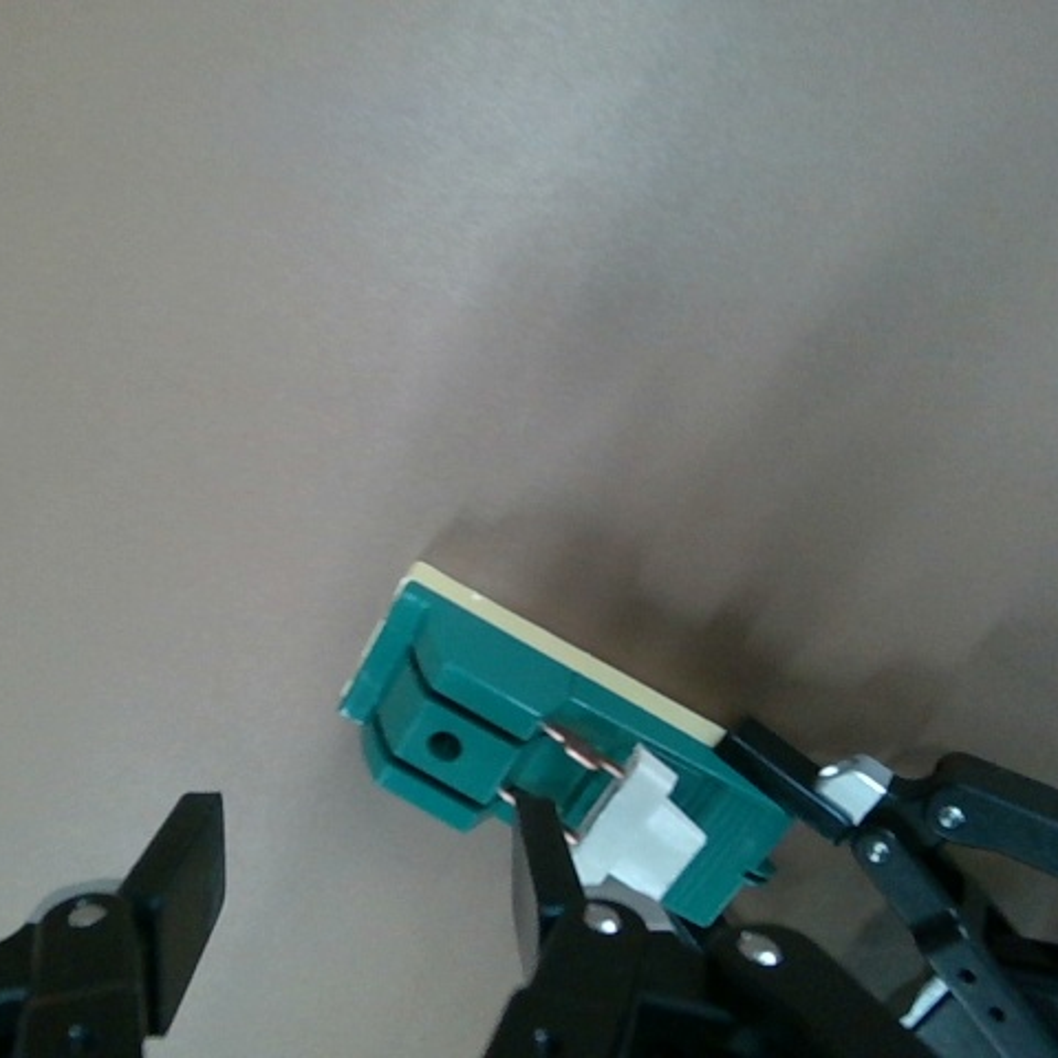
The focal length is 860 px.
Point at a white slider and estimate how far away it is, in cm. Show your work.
Location: (644, 827)
Endpoints: (602, 809), (686, 863)
Apparent size = √((686 - 602)² + (863 - 809)²) = 100 px
Physical size ≈ 2.5 cm
Distance from the camera = focal length · physical size / apparent size = 860 · 2.5 / 100 = 21.5 cm
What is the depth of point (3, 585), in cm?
27.8
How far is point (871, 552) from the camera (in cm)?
22.1
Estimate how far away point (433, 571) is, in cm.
24.4
